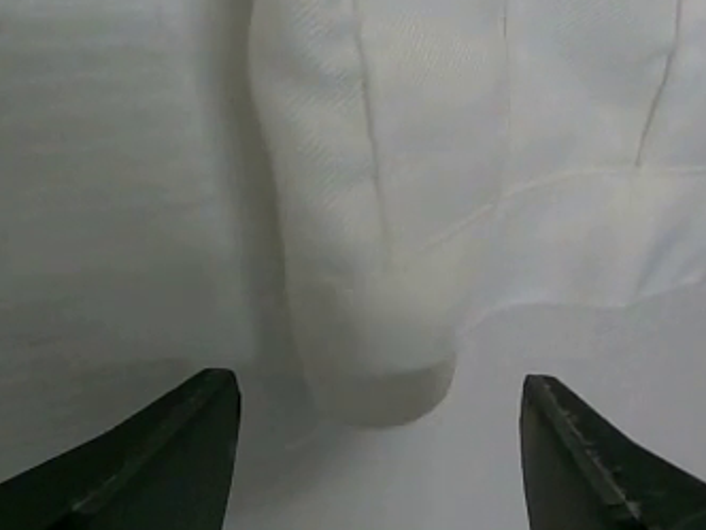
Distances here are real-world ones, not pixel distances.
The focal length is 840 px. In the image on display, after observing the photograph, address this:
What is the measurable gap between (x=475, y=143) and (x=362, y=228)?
2.9 centimetres

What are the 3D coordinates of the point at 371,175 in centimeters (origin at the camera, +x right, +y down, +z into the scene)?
(0.3, -1.6, 15.5)

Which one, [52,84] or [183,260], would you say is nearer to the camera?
[52,84]

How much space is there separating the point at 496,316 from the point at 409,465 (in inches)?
1.64

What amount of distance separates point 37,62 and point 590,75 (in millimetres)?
108

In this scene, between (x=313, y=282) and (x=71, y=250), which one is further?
(x=313, y=282)

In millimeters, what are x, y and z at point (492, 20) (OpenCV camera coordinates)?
(26, -45, 155)

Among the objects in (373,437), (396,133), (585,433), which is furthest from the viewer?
(373,437)

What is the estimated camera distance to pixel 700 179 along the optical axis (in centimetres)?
20.7

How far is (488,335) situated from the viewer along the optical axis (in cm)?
19.2

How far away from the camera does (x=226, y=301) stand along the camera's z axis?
153mm

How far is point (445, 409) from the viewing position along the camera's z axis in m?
0.196

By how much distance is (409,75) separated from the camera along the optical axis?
151mm

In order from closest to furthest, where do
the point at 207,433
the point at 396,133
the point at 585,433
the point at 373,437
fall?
the point at 585,433, the point at 207,433, the point at 396,133, the point at 373,437

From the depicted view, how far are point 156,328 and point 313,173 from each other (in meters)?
0.039

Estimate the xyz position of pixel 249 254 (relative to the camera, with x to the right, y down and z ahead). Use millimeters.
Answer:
(-18, -2, 151)

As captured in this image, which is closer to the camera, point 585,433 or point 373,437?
point 585,433

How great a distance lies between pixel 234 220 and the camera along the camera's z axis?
0.147 meters

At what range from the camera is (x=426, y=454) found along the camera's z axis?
0.199 meters

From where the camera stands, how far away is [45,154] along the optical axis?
0.126m

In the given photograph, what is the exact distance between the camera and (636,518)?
80mm

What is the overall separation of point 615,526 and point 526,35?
0.353 ft

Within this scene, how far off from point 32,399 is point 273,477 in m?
0.056
